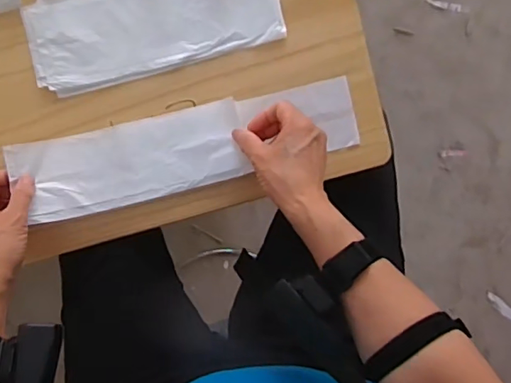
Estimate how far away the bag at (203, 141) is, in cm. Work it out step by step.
Opposite edges: (10, 180), (353, 104)
Real span ~ 36.2 cm
Apparent span = sqrt((353 - 10)**2 + (180 - 104)**2) = 351 px
Focal length ~ 510 px
Depth = focal length * real span / apparent span = 510 * 36.2 / 351 = 52.6 cm
